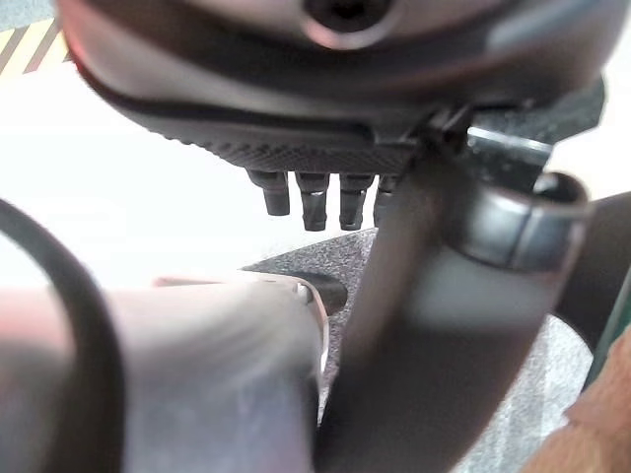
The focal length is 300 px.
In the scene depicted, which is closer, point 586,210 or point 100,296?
point 586,210

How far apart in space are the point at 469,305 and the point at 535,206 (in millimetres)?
24

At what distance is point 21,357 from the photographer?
0.07m

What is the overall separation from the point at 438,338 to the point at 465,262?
0.064ft

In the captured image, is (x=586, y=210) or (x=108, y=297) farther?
(x=108, y=297)

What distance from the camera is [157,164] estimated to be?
496 mm

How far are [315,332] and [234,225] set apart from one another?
1.402ft

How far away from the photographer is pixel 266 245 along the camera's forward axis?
0.53m

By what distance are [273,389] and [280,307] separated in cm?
3.6

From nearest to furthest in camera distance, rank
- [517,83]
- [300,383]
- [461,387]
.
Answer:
1. [517,83]
2. [461,387]
3. [300,383]

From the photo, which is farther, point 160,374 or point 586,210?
point 160,374

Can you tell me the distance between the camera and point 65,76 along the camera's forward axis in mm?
475

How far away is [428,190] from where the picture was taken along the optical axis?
0.07 meters

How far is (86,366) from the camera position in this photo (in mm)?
74

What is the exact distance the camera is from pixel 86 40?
50 mm

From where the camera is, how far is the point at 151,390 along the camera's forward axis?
0.258ft

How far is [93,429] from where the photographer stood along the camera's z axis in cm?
6.7

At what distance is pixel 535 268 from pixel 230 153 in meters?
0.08

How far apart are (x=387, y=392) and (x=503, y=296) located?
0.126ft

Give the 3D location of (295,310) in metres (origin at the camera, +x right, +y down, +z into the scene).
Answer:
(-0.016, 0.027, 0.134)

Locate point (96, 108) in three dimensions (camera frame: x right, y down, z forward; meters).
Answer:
(-0.377, -0.227, 0.481)

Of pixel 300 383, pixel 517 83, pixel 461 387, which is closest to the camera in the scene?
pixel 517 83

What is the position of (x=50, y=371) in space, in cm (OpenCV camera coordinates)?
(-6.5, 2.8, 6.9)
